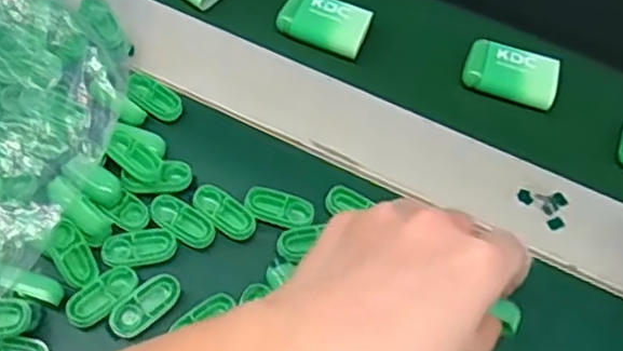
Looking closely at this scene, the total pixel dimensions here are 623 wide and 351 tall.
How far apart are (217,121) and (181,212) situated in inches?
2.42

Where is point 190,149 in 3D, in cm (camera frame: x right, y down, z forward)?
(-6.4, -1.4, 36.8)

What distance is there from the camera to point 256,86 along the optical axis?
0.39 m

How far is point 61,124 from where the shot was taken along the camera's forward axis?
1.042ft

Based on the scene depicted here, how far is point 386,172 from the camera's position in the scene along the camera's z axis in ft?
1.21

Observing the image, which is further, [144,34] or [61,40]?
[144,34]

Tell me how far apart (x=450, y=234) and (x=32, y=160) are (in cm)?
18.7

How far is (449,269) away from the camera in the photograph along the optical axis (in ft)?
0.82

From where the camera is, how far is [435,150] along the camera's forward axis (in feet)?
1.25

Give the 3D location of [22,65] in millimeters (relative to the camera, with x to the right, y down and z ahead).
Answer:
(-141, -53, 330)

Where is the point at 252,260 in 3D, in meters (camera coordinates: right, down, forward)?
(-0.029, 0.041, 0.336)

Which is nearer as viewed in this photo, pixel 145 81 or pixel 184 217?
pixel 184 217

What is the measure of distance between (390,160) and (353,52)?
72mm

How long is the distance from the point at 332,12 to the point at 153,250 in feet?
0.58

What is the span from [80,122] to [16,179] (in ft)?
0.13

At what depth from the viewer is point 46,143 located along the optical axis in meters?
0.31

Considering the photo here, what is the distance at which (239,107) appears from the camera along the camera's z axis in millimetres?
383

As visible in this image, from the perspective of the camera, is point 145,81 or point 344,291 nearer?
point 344,291

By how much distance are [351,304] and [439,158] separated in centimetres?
15.6

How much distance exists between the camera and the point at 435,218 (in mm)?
261

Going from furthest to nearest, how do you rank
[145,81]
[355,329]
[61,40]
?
[145,81]
[61,40]
[355,329]

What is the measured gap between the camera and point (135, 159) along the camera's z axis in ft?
1.10

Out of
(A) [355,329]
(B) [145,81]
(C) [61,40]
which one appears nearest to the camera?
(A) [355,329]
